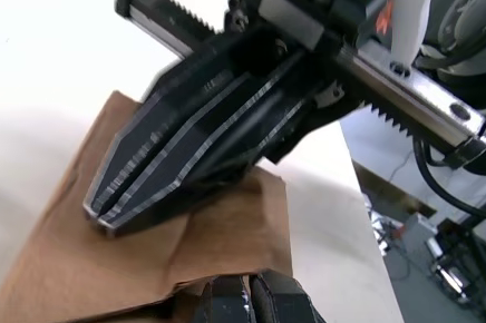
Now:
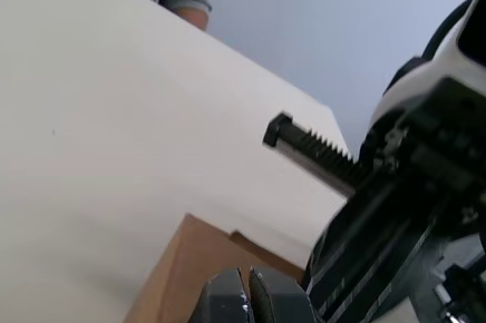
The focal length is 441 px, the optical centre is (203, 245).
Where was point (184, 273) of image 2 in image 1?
[91, 155]
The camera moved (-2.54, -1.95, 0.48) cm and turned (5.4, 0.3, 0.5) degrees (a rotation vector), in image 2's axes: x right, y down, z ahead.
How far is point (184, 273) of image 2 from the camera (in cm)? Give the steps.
Same point in image 1: (91, 155)
Lens distortion: small
Without the rotation = (91, 155) rotated by (-5.4, -0.3, -0.5) degrees = (90, 198)
Disparity in x = 90 - 184 = -94 px
Pixels from centre = 90 - 203 = -113 px
Depth = (focal length * move right - pixels from centre * move ahead) / disparity = (441 * (-2.54) - (-113) * 0.48) / (-94) = (-1120.14 - (-54.24)) / (-94) = -1065.9 / (-94) = 11.3 cm
